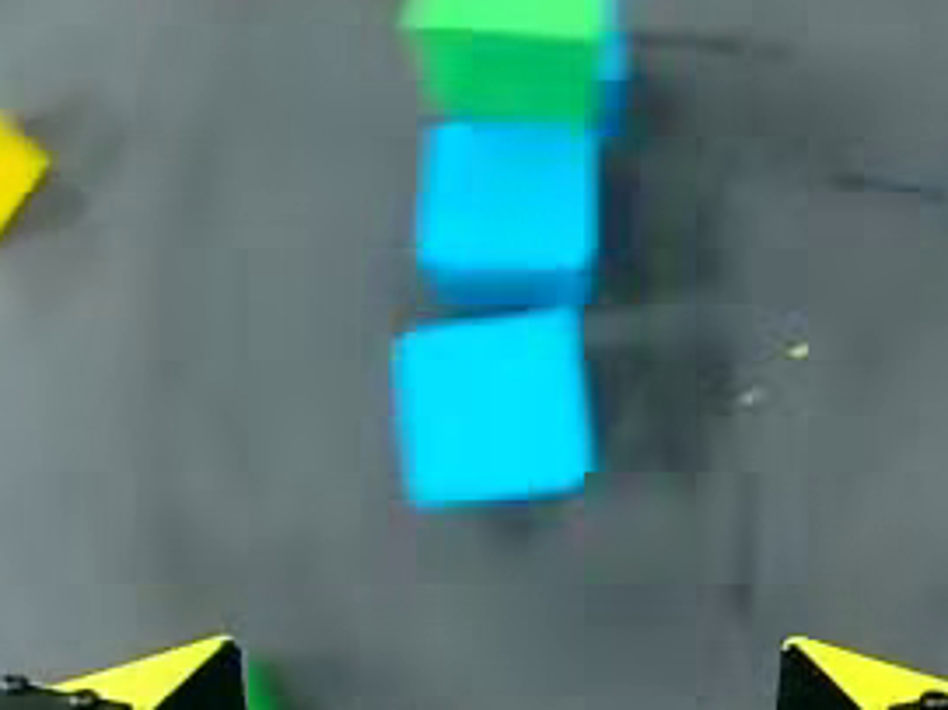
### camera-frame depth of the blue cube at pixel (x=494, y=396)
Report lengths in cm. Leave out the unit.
12.6

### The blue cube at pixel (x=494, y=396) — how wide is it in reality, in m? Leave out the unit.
0.033

